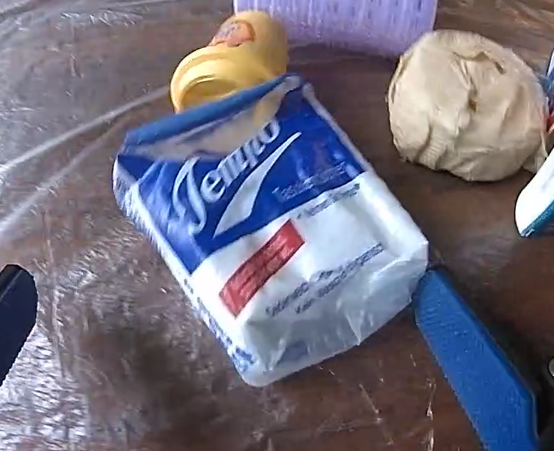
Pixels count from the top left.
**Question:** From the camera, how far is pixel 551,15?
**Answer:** 186 millimeters

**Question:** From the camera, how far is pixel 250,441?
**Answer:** 110 millimeters

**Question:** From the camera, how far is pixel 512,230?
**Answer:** 138 millimeters

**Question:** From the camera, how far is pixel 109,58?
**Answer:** 161 millimeters

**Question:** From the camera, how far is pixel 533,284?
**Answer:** 130 millimeters

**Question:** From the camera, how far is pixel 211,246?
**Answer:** 102 millimeters

